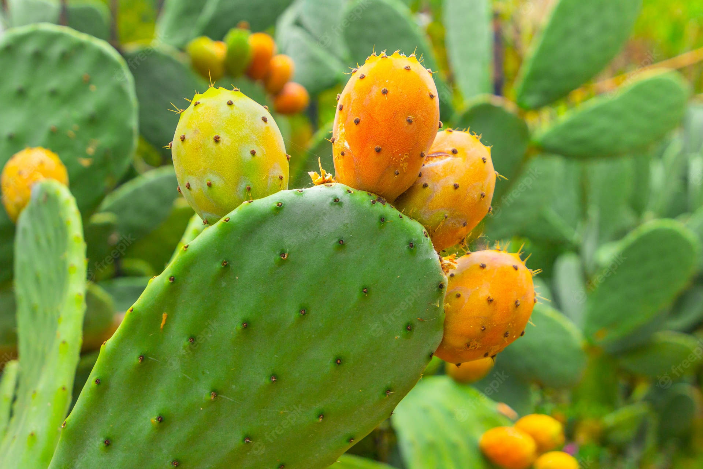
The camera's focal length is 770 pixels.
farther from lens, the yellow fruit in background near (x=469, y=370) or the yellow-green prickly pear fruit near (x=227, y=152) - the yellow fruit in background
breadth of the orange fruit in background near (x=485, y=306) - 4.7 cm
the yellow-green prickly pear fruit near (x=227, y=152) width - 6.0 cm
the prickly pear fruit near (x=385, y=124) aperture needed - 5.2 cm
